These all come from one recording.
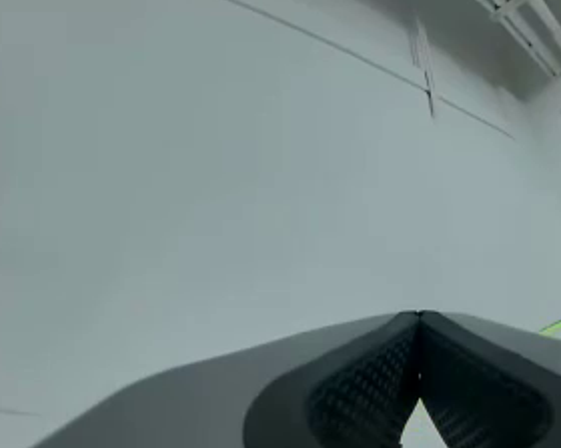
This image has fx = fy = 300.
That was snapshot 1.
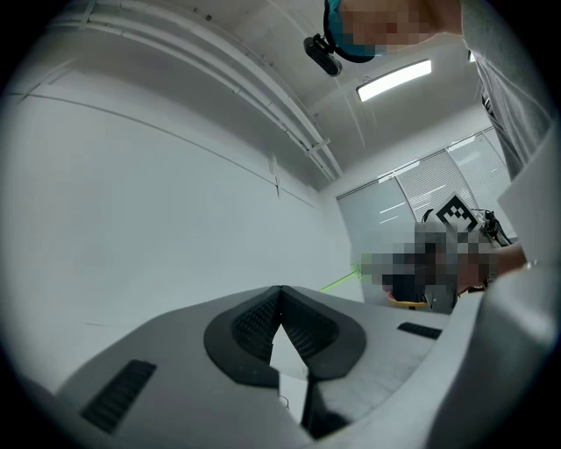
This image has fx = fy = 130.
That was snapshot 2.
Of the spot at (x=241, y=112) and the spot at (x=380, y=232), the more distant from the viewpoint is the spot at (x=380, y=232).
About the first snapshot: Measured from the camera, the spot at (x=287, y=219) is 79 cm away.
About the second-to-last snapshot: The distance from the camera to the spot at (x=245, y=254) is 73 cm.
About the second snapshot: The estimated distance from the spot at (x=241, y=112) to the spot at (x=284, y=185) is 114 cm.
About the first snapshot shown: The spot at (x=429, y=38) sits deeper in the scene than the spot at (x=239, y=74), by 52 cm.
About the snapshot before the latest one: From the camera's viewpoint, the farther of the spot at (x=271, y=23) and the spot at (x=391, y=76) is the spot at (x=391, y=76).
